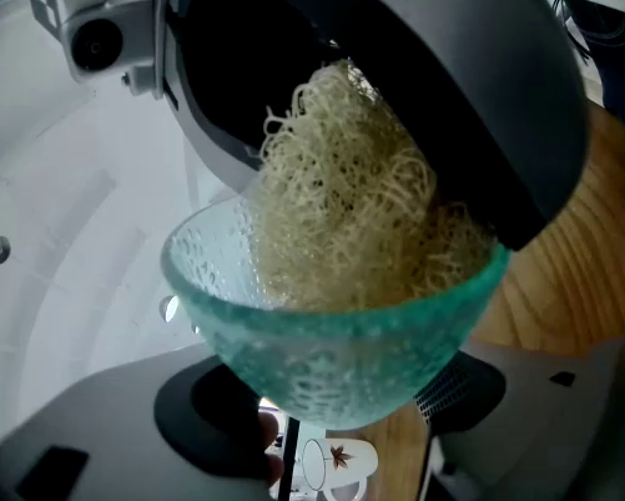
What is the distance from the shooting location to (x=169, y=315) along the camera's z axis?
2.99 metres

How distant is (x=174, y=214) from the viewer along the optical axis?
261.8 cm

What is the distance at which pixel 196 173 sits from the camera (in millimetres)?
2341

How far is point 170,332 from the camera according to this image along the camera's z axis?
3866 millimetres
